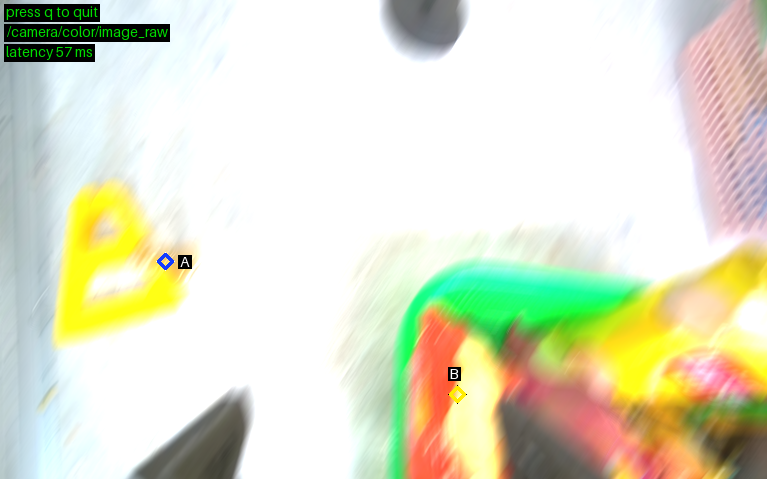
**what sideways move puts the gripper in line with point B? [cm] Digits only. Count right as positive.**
4.2

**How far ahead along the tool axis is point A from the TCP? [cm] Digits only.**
14.2

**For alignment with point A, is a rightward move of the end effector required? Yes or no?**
no

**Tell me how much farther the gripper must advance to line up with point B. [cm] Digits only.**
2.8

